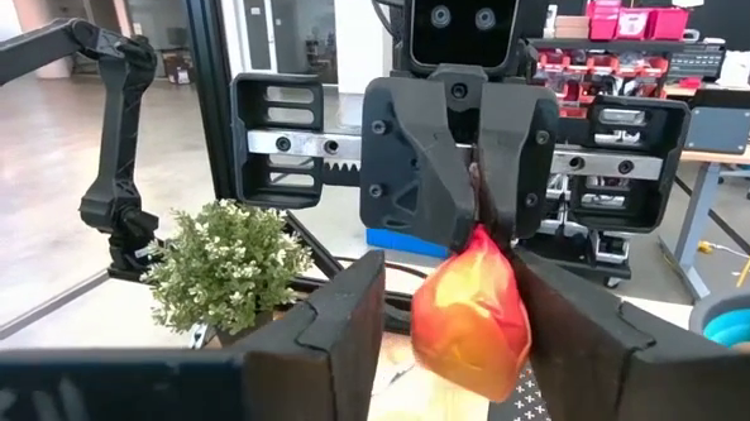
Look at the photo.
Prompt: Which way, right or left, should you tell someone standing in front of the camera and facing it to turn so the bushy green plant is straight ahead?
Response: Right

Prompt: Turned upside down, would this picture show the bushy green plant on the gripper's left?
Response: No

